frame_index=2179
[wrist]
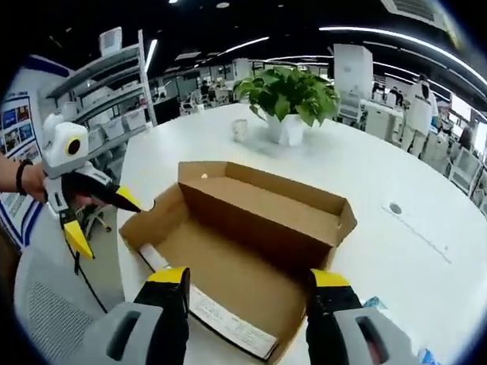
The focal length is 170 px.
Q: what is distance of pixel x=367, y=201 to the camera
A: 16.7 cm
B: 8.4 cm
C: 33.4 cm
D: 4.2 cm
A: C
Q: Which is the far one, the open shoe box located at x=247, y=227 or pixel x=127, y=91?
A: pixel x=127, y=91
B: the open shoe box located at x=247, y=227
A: A
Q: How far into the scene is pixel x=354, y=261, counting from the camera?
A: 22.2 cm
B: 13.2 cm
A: A
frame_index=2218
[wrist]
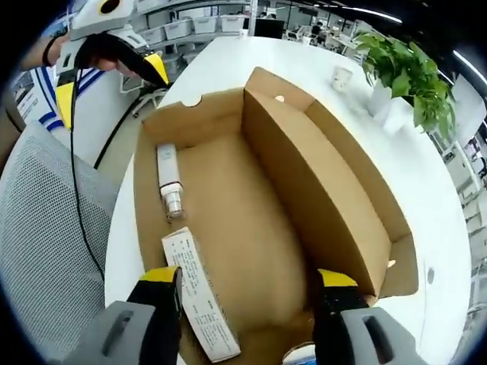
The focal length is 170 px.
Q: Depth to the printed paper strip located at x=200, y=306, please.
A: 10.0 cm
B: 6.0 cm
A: A
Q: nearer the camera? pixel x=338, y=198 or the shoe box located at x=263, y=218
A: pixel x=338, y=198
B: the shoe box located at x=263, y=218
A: A
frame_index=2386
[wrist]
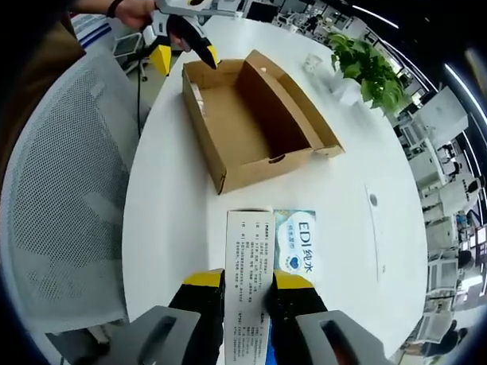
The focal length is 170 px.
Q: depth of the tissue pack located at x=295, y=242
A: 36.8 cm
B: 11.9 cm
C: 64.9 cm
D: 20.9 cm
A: D
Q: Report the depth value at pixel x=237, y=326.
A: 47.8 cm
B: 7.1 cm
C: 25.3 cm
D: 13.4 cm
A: B
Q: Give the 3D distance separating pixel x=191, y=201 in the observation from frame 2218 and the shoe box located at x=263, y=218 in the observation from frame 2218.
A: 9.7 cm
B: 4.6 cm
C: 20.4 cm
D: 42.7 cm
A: A
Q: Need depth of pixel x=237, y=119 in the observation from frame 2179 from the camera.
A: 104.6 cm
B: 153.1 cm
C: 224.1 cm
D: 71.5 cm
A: A
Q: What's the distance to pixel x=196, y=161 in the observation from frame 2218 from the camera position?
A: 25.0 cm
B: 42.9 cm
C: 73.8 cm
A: A
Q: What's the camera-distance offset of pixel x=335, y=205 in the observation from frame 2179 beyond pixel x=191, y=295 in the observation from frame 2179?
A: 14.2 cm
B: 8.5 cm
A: A
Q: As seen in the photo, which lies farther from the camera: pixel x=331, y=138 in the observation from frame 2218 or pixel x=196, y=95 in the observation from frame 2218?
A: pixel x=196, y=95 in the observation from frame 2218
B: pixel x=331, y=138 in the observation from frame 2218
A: A
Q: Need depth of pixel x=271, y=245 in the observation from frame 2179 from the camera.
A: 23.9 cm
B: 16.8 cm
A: A
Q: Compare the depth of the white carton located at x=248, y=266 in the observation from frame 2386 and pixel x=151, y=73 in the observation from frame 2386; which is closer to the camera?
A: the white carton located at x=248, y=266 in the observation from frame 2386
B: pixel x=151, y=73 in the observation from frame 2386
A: A
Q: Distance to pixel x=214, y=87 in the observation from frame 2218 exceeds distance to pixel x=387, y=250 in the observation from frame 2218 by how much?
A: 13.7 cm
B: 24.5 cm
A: B
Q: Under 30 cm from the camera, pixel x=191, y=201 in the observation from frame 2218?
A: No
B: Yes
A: B
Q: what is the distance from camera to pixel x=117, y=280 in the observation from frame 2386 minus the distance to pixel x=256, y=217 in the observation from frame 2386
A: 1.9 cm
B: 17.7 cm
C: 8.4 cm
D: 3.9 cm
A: C
